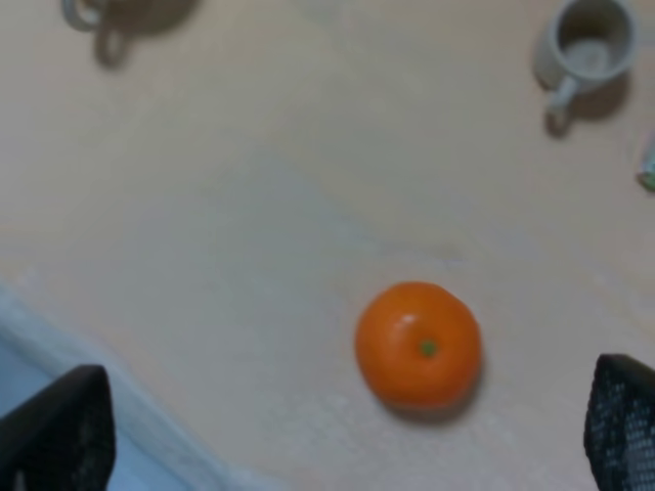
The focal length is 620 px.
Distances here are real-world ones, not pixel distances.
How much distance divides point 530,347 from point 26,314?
323mm

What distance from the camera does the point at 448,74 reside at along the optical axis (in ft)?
1.37

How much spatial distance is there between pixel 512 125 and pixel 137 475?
0.33m

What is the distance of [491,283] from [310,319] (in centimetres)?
12.1

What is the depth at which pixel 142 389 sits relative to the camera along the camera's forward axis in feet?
1.30

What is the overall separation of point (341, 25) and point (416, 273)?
0.17m

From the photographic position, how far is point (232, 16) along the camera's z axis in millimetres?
415

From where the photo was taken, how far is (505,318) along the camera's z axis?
0.41m

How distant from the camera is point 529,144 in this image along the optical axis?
0.42 meters

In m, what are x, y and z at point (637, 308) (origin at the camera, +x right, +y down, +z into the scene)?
(0.201, 0.041, 0.411)

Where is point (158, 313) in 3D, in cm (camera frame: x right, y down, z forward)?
(-11.0, 4.3, 40.0)

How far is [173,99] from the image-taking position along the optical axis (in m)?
0.41

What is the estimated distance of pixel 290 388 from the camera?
1.311 feet

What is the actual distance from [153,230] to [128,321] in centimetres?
6.0

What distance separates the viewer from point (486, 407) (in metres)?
0.40

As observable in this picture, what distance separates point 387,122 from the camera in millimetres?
414

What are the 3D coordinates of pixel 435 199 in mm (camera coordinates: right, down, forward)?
(70, -30, 411)

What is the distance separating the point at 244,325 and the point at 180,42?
7.50 inches
